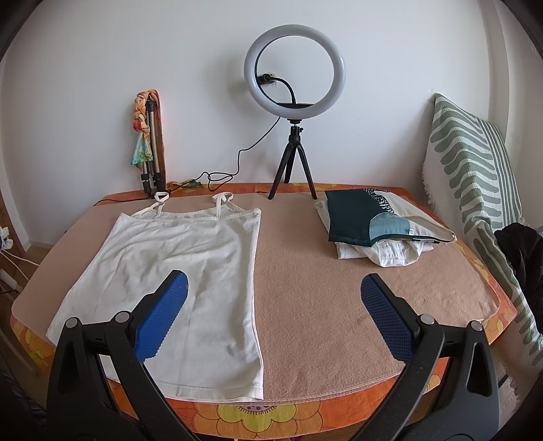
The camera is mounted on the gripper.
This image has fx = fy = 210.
Operator: Work out which of pixel (300, 99) and pixel (373, 263) is closer to the camera.
Robot: Pixel (373, 263), it seems.
Operator: Tell me the distance from the viewpoint to pixel (372, 120). Roughly is fine.
Robot: It's about 579 mm away.
Operator: How far would I have to move to get from pixel (373, 263) to pixel (138, 189) in a straight line? Roughly is fine.
Robot: roughly 760 mm
Operator: Is it the case that pixel (356, 266) is closer to the camera than pixel (138, 189)?
Robot: yes
Operator: Give the depth of pixel (419, 207) relative to the camera. Roughly is fine.
Robot: That's 565 mm.
